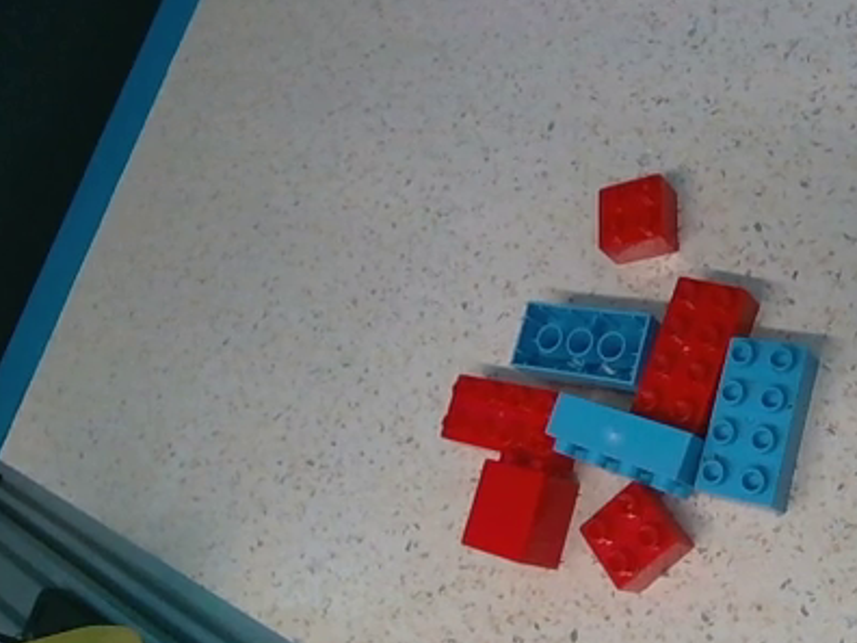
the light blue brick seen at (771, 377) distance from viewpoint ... 327 mm
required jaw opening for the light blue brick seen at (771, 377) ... 34 mm
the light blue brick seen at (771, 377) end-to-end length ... 61 mm
